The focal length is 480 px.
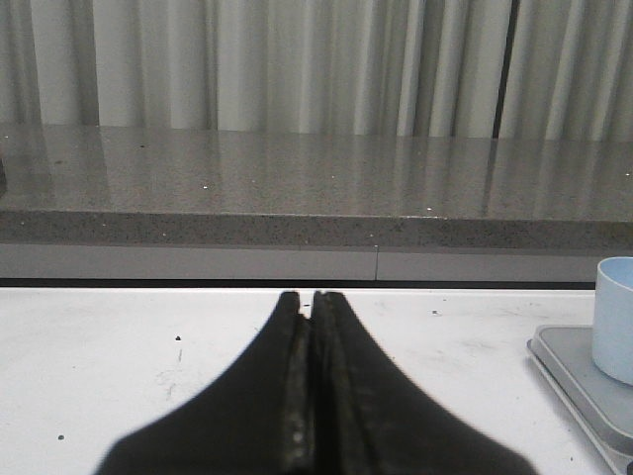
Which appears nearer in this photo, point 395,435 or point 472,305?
point 395,435

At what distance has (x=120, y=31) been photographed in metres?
1.078

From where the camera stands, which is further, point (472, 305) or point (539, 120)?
point (539, 120)

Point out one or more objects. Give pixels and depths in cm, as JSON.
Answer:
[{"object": "cup", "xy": [615, 319], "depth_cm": 37.0}]

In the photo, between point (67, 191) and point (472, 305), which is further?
point (67, 191)

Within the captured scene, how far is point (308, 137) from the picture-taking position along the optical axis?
3.706 feet

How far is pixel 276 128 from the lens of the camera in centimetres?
121.5

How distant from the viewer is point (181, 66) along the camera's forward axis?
1.120 m

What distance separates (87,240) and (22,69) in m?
0.773

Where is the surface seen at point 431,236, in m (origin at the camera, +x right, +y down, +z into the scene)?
(0.140, 0.025, 0.594)

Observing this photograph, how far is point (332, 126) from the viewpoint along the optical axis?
1221mm

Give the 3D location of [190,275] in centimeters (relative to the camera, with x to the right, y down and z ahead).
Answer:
(-15.7, 7.4, 60.1)

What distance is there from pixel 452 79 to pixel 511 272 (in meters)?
0.682

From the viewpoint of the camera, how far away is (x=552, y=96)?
1196 mm

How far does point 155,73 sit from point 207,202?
2.133 feet

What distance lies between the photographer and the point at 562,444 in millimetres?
370

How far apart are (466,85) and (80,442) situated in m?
1.114

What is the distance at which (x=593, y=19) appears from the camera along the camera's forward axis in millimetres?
1167
